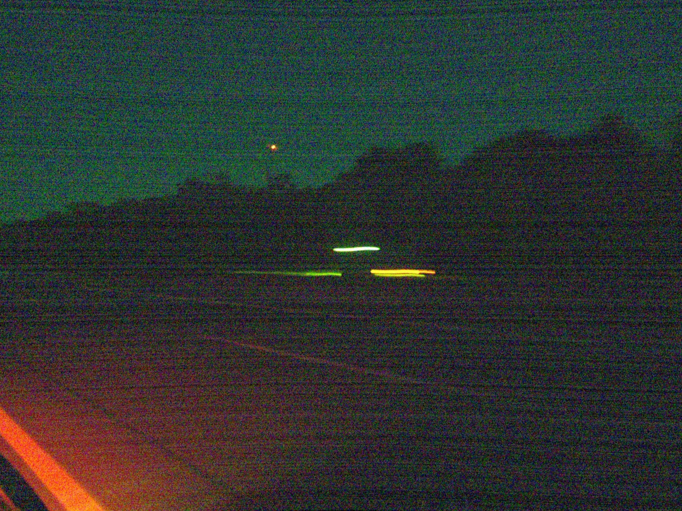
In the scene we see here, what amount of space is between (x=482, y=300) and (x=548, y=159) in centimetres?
5926

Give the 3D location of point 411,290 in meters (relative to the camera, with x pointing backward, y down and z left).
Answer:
(-10.66, 0.85, -1.75)

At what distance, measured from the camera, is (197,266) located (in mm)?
19482

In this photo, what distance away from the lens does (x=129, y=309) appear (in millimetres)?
11989

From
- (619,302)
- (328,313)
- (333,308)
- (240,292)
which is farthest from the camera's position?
(240,292)

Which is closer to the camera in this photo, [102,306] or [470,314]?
[470,314]

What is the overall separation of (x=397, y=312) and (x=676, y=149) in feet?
209

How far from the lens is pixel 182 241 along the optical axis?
76404mm

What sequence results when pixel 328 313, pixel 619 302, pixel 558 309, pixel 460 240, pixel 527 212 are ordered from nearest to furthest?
pixel 619 302 < pixel 558 309 < pixel 328 313 < pixel 527 212 < pixel 460 240

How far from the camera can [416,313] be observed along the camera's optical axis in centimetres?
1029

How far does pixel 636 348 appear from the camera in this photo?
645 cm

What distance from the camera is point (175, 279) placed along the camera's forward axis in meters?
18.3

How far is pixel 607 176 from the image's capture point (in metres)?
51.6

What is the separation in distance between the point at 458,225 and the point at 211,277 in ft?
120

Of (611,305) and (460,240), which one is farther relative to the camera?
(460,240)

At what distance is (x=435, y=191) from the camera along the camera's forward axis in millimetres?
51810

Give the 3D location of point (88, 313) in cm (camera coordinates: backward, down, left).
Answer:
(-1144, 153, 684)

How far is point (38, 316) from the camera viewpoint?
10885 millimetres

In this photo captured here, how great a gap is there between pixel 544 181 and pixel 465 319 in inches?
2058

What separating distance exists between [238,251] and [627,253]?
5336 cm

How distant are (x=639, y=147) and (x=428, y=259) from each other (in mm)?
62181

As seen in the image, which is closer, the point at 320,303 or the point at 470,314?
the point at 470,314

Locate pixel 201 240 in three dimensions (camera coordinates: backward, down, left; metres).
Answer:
(-70.55, -2.47, 23.25)
